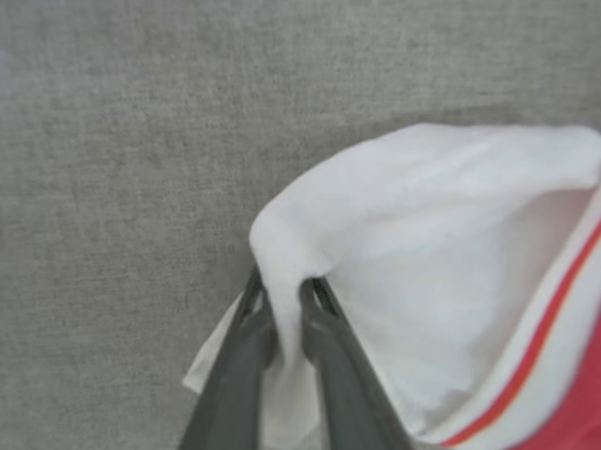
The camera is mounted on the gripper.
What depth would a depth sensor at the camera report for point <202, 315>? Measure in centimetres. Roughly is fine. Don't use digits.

nine centimetres

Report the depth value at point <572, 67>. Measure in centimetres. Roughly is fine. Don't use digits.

nine centimetres

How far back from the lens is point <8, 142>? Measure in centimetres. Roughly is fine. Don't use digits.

eight centimetres

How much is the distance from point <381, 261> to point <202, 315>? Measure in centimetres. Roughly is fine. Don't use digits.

five centimetres

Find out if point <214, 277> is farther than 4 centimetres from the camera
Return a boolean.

true

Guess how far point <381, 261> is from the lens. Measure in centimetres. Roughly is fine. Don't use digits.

nine centimetres

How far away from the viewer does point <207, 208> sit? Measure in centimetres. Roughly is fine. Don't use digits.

nine centimetres

